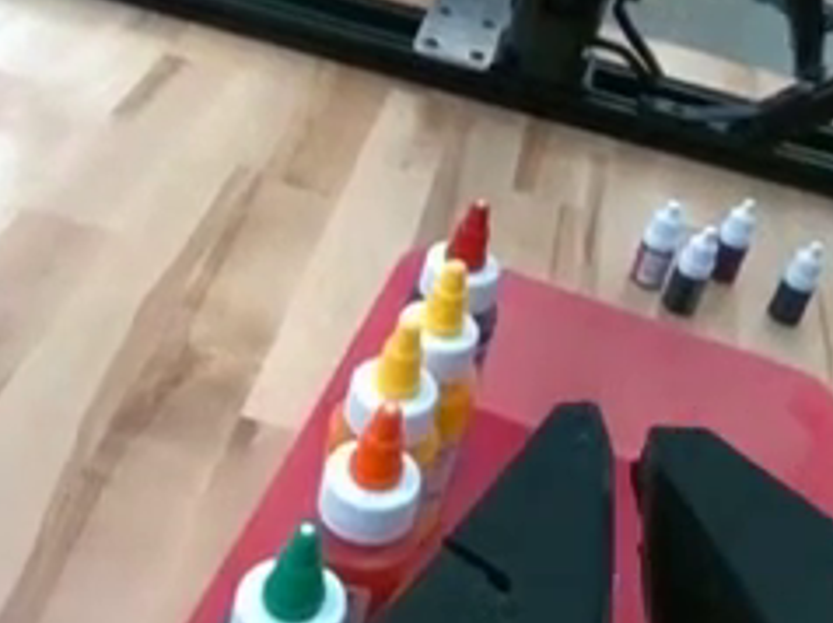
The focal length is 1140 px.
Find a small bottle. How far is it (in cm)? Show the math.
Pixel: (288, 614)
Edge pixels: (232, 607), (344, 607)
Size in pixels = 344 − 232 = 112 px
Physical size ≈ 2.6 cm
Depth = focal length × physical size / size in pixels = 1140 × 2.6 / 112 = 26.5 cm
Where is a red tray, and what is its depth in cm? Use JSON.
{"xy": [582, 351], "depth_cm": 52.9}
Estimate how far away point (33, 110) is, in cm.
58.8
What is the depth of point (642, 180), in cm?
69.9
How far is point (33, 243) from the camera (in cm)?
50.6
